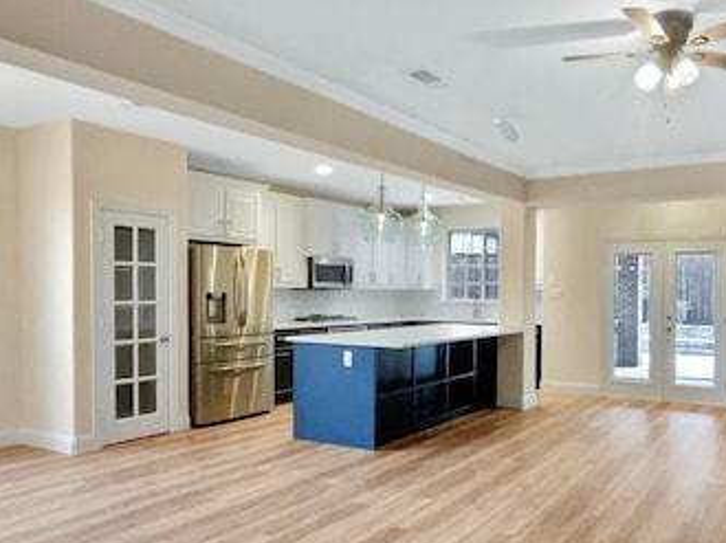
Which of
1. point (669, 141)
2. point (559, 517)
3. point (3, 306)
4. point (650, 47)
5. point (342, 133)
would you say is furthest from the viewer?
point (3, 306)

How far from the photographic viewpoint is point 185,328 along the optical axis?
637 centimetres

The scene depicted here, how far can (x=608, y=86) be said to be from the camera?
3647 millimetres

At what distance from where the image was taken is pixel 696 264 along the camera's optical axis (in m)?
6.67

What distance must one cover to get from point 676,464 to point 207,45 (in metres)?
4.22

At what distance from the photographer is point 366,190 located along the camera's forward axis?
8187 mm

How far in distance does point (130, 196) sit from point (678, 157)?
4977 mm

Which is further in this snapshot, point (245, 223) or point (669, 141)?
point (245, 223)

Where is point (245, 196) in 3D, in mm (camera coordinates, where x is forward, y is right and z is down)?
(7163, -1186, -805)

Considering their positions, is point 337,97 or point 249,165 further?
point 249,165

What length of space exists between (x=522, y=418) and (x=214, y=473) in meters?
3.05

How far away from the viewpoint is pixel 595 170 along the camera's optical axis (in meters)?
6.11

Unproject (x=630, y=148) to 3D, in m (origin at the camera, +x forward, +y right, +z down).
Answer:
(5.29, 2.43, -1.12)

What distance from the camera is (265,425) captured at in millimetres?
6386

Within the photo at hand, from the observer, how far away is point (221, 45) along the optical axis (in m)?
3.30

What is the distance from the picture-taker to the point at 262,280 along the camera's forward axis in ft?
22.6

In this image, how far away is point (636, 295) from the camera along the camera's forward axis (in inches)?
281

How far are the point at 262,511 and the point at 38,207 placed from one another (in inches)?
136

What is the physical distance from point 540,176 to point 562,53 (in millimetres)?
3497

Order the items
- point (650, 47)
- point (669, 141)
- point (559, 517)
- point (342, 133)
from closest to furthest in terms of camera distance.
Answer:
point (650, 47)
point (559, 517)
point (342, 133)
point (669, 141)

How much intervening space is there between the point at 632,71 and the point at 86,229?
444 cm

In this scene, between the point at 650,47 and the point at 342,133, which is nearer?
the point at 650,47

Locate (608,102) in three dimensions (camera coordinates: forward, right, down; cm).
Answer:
(396, 166, -114)
